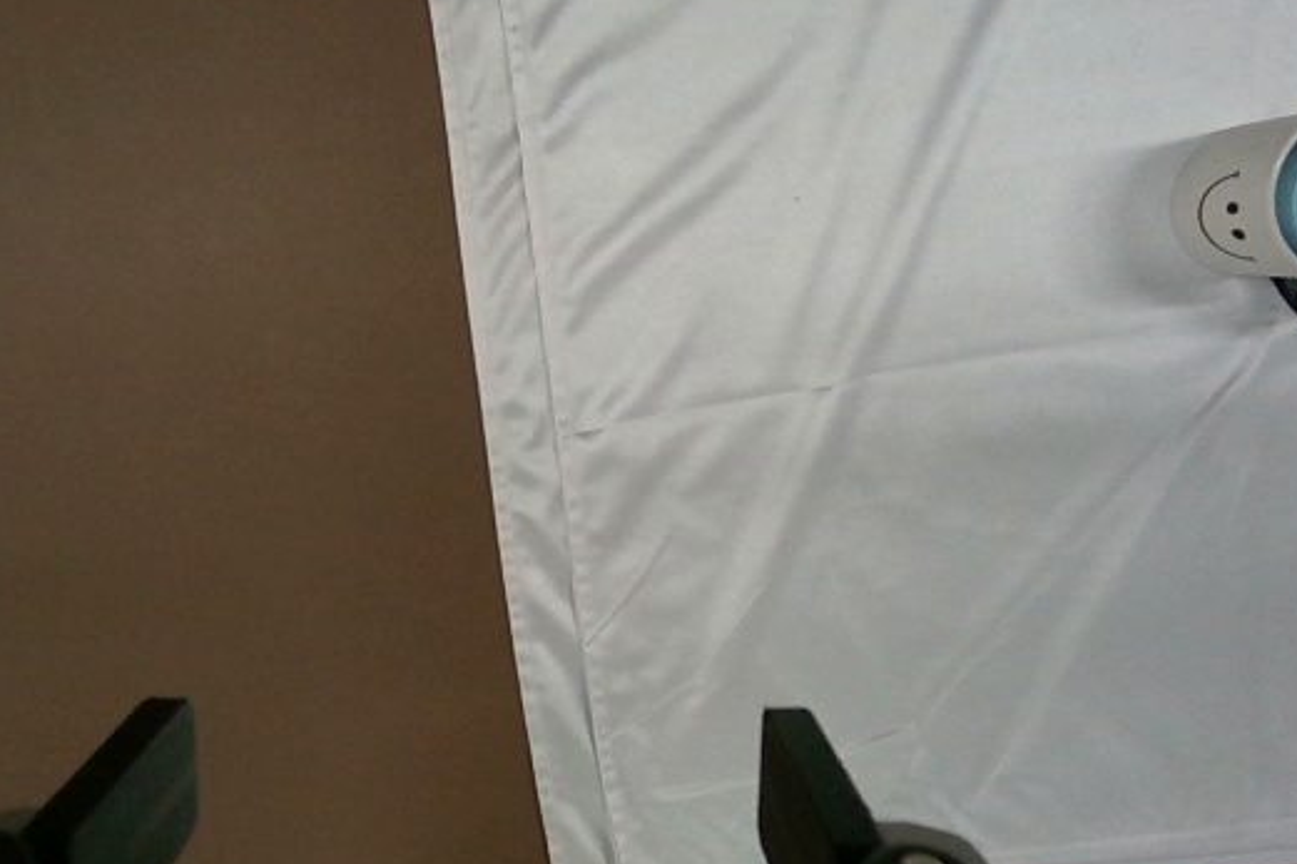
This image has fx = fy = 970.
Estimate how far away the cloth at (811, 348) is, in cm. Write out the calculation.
Physical size ≈ 48.6 cm
Edge pixels: (481, 385), (1275, 298)
Apparent size = √((1275 - 481)² + (385 - 298)²) = 799 px
Distance from the camera = focal length · physical size / apparent size = 970 · 48.6 / 799 = 59.0 cm
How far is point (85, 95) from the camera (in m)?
0.57
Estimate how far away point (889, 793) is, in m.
0.63
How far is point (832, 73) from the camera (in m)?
0.56
